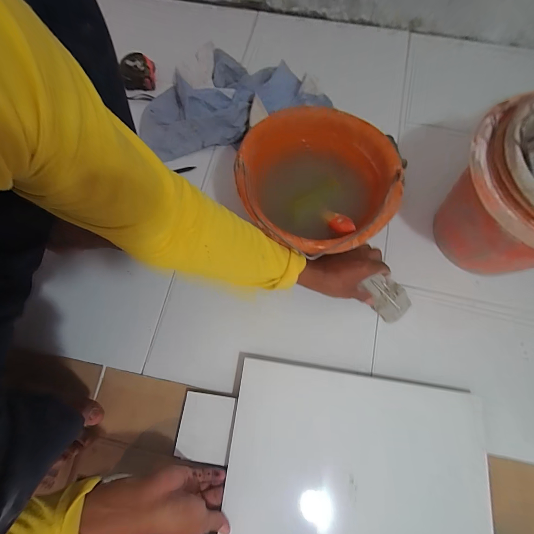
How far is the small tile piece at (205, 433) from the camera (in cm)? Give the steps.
Opposite edges: (212, 393), (201, 464)
True size ≈ 11.9 cm
Apparent size = √((212 − 201)² + (464 − 393)²) = 72 px
Focal length ≈ 290 px
Depth = focal length × true size ÷ apparent size = 290 × 11.9 ÷ 72 = 47.9 cm
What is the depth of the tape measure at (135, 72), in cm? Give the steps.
Opposite edges: (137, 52), (137, 91)
True size ≈ 9.2 cm
Apparent size = 91 − 52 = 39 px
Depth = focal length × true size ÷ apparent size = 290 × 9.2 ÷ 39 = 68.4 cm
